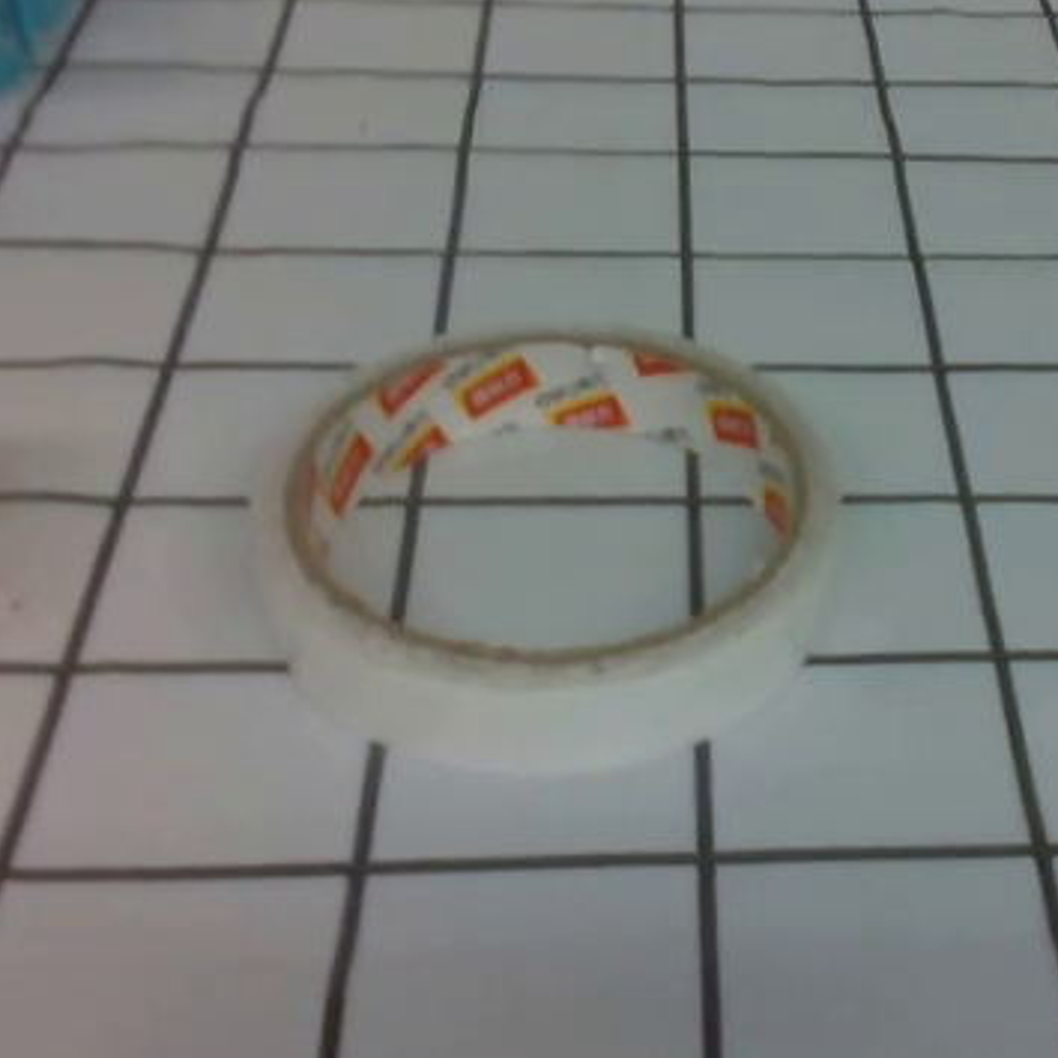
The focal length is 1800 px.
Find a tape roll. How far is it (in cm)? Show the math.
Pixel: (458, 700)
Edge pixels: (257, 563), (836, 540)
Size in pixels = sqrt((836 - 257)^2 + (563 - 540)^2) = 579 px
True size ≈ 9.1 cm
Depth = focal length * true size / size in pixels = 1800 * 9.1 / 579 = 28.3 cm
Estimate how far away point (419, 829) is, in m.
0.26
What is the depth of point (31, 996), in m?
0.24
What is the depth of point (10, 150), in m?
0.40
